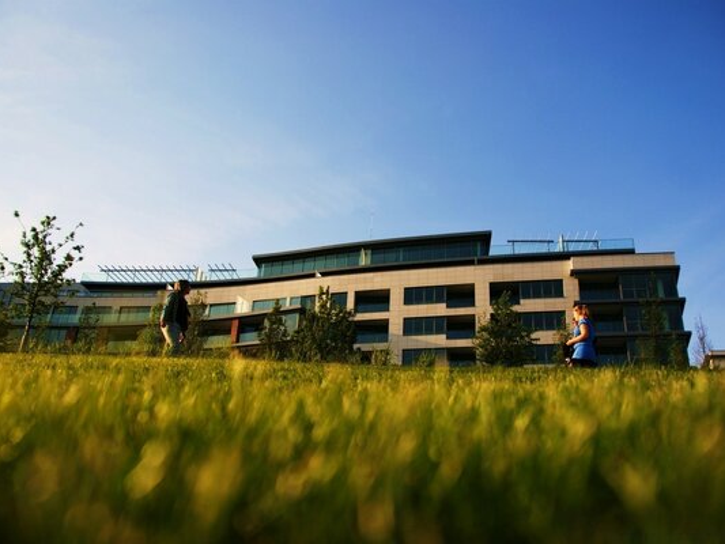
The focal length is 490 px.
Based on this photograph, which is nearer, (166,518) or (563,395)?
(166,518)

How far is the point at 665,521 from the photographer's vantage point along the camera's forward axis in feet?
3.08

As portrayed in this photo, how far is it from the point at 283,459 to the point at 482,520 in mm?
510

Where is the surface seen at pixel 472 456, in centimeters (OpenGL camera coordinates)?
(31, -51, -137)

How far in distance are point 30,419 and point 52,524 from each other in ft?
3.15

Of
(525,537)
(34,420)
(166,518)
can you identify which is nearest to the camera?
(166,518)

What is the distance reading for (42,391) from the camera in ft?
6.61

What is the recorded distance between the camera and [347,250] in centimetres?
6954

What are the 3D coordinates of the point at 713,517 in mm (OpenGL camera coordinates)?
(730, -511, -1030)

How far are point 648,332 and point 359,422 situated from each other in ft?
189

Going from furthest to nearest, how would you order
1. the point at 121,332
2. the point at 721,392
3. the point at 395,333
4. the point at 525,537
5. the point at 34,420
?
the point at 121,332 > the point at 395,333 > the point at 721,392 > the point at 34,420 > the point at 525,537

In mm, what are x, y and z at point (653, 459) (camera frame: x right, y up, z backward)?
(802, -516, -1362)

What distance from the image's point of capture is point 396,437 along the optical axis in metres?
1.42

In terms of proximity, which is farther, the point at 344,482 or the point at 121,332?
the point at 121,332

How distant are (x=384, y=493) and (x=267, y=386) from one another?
1.96 meters

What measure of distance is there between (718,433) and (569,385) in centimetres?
230

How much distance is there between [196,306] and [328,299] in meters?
14.3

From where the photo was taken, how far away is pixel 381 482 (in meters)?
1.12

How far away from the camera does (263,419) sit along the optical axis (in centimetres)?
165

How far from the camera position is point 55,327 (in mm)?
72611

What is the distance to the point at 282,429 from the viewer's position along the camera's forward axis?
151 cm

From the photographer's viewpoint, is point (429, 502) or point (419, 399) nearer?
point (429, 502)

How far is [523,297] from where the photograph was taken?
5699 cm
